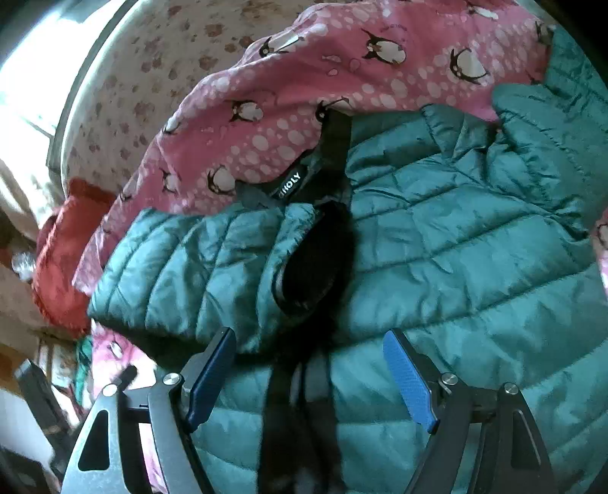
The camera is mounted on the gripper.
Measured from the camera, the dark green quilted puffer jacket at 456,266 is 12.4cm away.
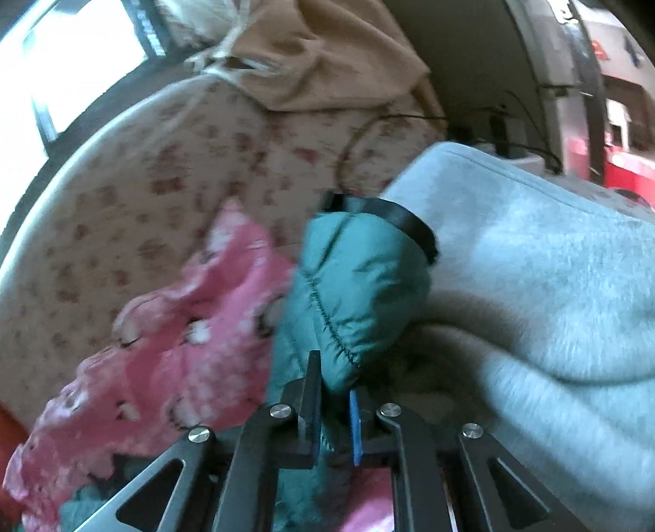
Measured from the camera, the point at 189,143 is 28.7cm away.
